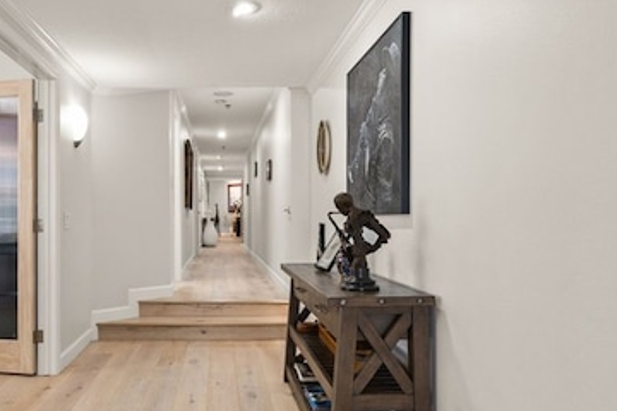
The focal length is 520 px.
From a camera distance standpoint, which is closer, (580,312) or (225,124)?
(580,312)

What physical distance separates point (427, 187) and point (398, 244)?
1.42ft

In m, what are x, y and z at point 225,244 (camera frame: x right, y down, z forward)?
(-2.20, 1.00, 13.39)

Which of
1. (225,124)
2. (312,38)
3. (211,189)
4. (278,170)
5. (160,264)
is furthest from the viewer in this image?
(211,189)

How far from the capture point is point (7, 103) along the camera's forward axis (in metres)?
3.43

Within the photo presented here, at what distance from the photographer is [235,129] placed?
886 centimetres

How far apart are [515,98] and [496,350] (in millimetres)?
766

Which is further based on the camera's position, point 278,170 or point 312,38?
point 278,170

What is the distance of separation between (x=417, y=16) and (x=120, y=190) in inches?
139

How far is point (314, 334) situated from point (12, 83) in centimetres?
267

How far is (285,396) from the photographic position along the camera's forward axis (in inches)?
128

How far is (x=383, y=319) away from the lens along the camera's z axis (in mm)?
2223

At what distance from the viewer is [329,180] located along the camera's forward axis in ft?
13.6

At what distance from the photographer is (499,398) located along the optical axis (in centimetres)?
172

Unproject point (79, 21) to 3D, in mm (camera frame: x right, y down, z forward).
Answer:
(-1363, -1099, 2941)

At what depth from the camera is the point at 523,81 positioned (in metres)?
1.59

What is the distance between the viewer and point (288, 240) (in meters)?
5.24

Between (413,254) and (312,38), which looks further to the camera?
(312,38)

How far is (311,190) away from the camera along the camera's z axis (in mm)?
5002

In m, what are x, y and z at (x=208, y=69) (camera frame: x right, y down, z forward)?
(-0.81, -1.09, 4.11)

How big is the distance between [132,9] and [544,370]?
257 cm

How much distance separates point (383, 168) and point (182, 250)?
14.7 feet

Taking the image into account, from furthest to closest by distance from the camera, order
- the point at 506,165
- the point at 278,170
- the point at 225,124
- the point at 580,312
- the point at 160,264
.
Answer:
1. the point at 225,124
2. the point at 278,170
3. the point at 160,264
4. the point at 506,165
5. the point at 580,312
